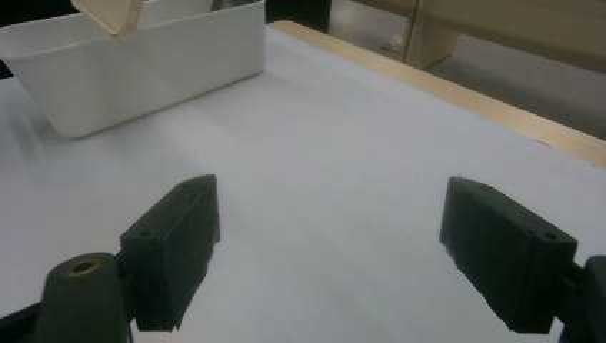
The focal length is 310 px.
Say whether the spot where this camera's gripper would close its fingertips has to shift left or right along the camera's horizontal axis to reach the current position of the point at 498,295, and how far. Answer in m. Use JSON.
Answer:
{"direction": "right", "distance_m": 0.035}

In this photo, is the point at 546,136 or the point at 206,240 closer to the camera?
the point at 206,240

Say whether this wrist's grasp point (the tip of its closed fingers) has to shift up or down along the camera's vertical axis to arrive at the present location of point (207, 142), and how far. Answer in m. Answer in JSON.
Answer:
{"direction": "up", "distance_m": 0.037}

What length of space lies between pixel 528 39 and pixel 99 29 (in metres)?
1.643

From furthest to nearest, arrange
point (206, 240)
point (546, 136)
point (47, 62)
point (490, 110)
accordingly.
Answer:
point (490, 110) → point (546, 136) → point (47, 62) → point (206, 240)

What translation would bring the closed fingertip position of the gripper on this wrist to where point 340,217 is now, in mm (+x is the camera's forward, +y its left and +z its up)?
(142, -22, -32)

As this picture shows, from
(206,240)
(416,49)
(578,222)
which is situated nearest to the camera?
(206,240)

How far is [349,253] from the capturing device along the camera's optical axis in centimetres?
23.0

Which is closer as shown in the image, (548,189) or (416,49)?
(548,189)

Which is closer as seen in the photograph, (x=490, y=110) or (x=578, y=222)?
(x=578, y=222)

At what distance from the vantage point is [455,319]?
0.194 metres

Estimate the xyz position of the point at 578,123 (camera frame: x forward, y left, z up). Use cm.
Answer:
(152.9, -136.6, 23.5)

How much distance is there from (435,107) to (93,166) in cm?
38.1

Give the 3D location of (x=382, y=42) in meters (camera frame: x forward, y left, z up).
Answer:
(2.260, -0.581, 0.941)

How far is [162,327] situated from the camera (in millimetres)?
68

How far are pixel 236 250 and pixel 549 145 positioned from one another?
1.194 feet

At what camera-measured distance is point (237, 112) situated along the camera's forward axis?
370 mm

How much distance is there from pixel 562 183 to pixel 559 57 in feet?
4.707

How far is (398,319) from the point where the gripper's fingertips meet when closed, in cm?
13.0

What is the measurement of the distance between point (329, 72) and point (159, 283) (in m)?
0.423

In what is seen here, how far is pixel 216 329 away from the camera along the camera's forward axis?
0.622ft

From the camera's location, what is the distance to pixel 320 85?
0.420 m

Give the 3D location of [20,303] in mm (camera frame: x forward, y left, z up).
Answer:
(203, 185, -87)

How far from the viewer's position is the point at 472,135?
0.339 m

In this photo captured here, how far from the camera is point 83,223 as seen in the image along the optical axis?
25.0 centimetres

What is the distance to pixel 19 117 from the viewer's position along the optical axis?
0.356 meters

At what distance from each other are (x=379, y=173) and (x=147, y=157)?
8.97 inches
